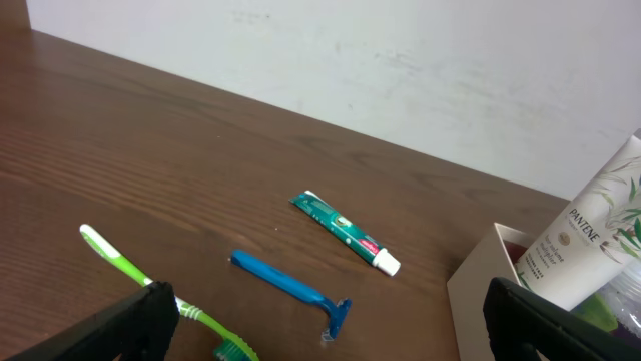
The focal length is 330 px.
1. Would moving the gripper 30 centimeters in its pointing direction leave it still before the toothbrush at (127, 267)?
no
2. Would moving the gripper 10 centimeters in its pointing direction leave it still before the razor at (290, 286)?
yes
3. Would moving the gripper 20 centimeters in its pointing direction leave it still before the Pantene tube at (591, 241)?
no
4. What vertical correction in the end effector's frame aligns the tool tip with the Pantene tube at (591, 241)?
Move the gripper 6.9 centimeters down.
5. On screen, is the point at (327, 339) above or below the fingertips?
In the camera image, the point at (327, 339) is below the fingertips.
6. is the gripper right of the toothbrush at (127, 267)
yes
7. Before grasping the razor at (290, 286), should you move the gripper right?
no
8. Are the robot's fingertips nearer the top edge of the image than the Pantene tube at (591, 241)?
No.
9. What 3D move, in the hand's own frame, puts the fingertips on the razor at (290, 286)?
Measured from the fingertips in the gripper's own frame, the razor at (290, 286) lies 2.8 centimeters left, 13.3 centimeters down and 14.2 centimeters forward.
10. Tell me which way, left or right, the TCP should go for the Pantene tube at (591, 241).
I'm going with right.
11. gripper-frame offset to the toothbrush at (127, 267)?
It's 15.8 centimeters left, 10.5 centimeters down and 13.3 centimeters forward in the gripper's frame.
